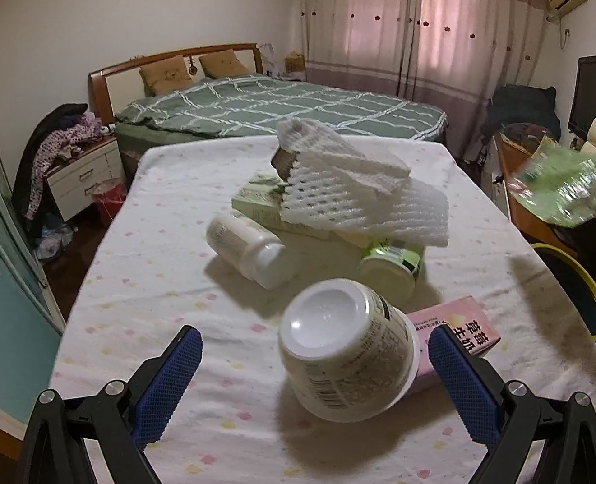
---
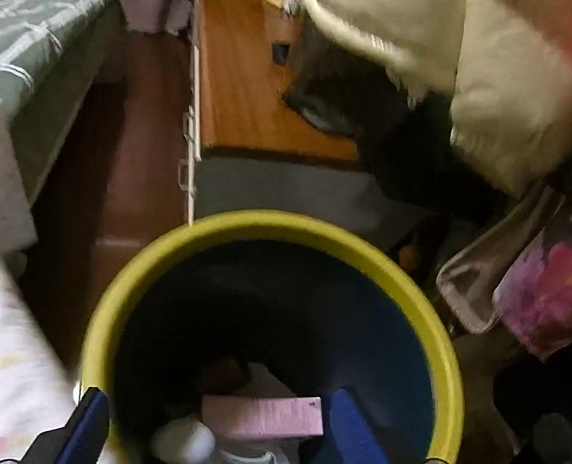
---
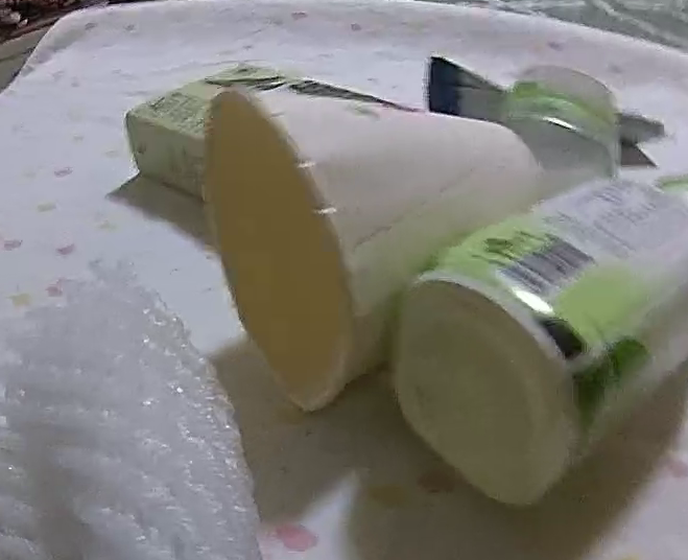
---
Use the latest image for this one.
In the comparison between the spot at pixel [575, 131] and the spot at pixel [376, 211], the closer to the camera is the spot at pixel [376, 211].
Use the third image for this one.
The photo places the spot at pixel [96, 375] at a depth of 4.9 inches.
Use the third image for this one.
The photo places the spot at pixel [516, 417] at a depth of 4.7 inches.
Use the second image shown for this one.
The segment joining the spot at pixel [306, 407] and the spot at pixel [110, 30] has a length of 71.7 inches.
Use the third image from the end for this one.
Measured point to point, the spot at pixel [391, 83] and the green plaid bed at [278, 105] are 69.3 inches apart.
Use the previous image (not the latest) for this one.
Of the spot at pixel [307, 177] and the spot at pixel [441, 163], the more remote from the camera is the spot at pixel [307, 177].
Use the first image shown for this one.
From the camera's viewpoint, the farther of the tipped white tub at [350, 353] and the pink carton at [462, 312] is the pink carton.
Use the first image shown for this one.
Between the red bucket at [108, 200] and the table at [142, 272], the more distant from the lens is the red bucket.
